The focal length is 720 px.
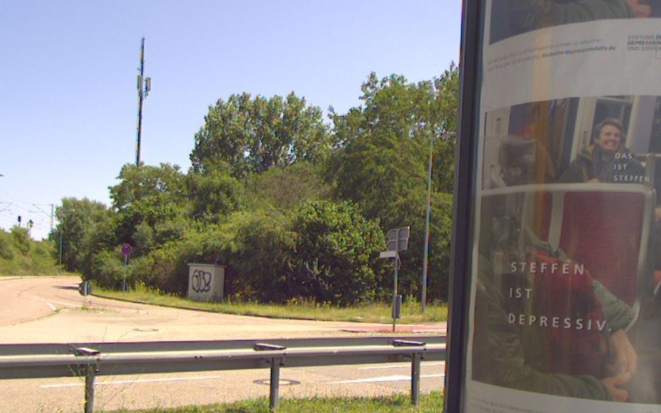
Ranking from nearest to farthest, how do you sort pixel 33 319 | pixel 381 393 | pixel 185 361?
pixel 185 361 → pixel 381 393 → pixel 33 319

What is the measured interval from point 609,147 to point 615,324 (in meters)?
0.81

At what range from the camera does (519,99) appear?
381cm

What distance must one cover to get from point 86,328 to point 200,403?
13.2 metres

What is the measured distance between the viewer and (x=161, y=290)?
41736 mm

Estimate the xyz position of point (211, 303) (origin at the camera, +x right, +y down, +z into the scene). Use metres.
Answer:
(-5.87, 4.55, 34.71)

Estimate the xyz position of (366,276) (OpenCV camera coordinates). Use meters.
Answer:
(1.88, 3.66, 38.83)

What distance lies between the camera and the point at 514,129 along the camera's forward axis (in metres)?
3.77

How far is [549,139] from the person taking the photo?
3634mm

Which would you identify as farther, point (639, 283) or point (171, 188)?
point (171, 188)

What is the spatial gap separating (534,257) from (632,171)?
57cm

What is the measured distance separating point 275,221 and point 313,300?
5.34 metres

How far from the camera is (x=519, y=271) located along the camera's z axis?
3655 millimetres

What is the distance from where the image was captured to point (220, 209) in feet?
160

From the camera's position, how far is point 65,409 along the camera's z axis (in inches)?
314

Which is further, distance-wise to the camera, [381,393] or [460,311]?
[381,393]

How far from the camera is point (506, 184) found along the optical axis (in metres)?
3.77

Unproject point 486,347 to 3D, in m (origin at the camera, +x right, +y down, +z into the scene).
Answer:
(0.81, 0.71, 3.78)

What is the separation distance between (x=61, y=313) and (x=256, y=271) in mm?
15057

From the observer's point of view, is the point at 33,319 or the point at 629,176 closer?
the point at 629,176

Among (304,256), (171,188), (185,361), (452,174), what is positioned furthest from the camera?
(171,188)

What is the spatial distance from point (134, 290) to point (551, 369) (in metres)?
39.1

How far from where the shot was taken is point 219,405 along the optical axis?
7.74 meters
